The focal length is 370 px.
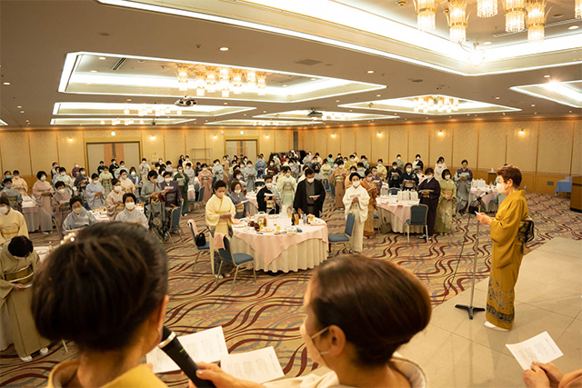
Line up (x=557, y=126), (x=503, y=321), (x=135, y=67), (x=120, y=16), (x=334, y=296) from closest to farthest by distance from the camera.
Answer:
1. (x=334, y=296)
2. (x=120, y=16)
3. (x=503, y=321)
4. (x=135, y=67)
5. (x=557, y=126)

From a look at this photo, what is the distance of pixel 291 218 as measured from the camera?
7.43 metres

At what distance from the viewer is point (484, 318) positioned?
197 inches

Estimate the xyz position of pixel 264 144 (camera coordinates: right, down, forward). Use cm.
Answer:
(-203, -372, 2788)

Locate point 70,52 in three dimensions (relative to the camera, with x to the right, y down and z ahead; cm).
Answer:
(-310, -199, 517)

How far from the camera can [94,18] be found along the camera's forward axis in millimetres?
3875

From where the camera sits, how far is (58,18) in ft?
12.5

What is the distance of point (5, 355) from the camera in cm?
441

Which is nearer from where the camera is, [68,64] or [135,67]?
[68,64]

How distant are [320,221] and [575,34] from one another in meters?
5.53

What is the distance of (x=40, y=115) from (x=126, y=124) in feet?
22.2

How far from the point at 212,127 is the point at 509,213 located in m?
22.1

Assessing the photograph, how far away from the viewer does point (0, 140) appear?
19.0m

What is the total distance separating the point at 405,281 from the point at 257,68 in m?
6.45

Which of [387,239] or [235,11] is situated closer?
[235,11]

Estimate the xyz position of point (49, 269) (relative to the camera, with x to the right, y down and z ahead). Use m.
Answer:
(-0.47, 0.15, 0.71)

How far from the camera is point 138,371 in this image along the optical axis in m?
0.80

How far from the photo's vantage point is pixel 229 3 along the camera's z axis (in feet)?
13.5

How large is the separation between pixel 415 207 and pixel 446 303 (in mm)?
3509

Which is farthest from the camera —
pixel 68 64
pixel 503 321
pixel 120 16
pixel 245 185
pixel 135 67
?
pixel 245 185

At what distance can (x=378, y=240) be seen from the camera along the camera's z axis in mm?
9289

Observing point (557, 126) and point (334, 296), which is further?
point (557, 126)

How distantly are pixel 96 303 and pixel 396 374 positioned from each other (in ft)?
2.53
